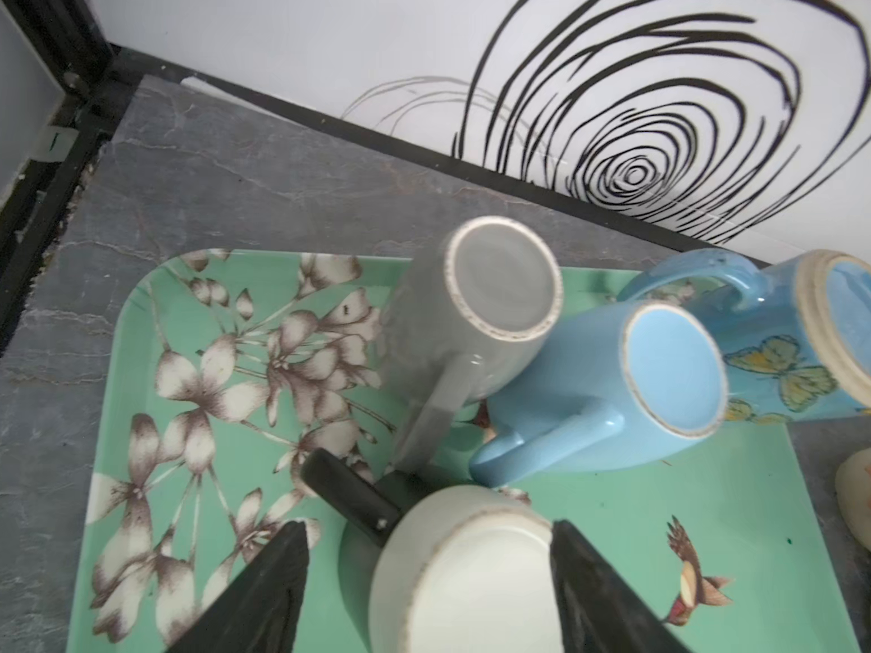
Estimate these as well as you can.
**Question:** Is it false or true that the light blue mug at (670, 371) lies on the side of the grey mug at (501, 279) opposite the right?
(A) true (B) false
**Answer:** (B) false

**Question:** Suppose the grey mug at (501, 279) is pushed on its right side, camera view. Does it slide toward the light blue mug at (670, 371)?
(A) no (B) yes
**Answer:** (A) no

